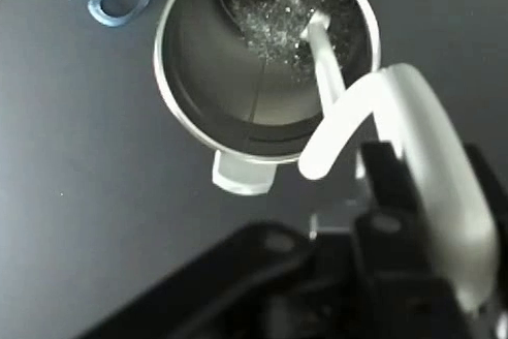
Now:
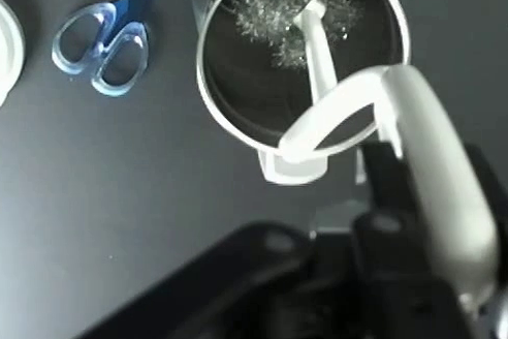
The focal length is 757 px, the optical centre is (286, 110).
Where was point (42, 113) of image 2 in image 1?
[31, 25]
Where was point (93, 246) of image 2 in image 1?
[47, 178]
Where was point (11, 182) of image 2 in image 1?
out of view
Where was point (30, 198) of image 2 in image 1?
out of view
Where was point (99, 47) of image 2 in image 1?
out of view
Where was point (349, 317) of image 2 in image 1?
on the gripper
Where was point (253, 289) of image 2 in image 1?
on the gripper
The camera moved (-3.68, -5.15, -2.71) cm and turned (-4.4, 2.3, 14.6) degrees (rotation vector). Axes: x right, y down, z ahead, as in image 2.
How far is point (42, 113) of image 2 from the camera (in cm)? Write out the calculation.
Same point in image 1: (31, 25)
Lens distortion: small
Without the rotation = (31, 25) rotated by (4.4, -2.3, -14.6) degrees = (-26, 37)
Parallax in y = 37 - 113 = -76 px
Pixels from centre = 37 - 110 = -73 px
Depth = (focal length · move down - pixels from centre · move ahead) / parallax = (757 · (-5.15) - (-73) · (-2.71)) / (-76) = (-3898.55 - 197.83) / (-76) = -4096.38 / (-76) = 53.9 cm
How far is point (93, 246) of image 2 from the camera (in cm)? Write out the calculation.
Same point in image 1: (47, 178)
Lens distortion: small
Without the rotation = (47, 178) rotated by (4.4, -2.3, -14.6) degrees = (33, 183)
Parallax in y = 183 - 246 = -63 px
Pixels from centre = 183 - 110 = 73 px
Depth = (focal length · move down - pixels from centre · move ahead) / parallax = (757 · (-5.15) - 73 · (-2.71)) / (-63) = (-3898.55 - (-197.83)) / (-63) = -3700.72 / (-63) = 58.7 cm
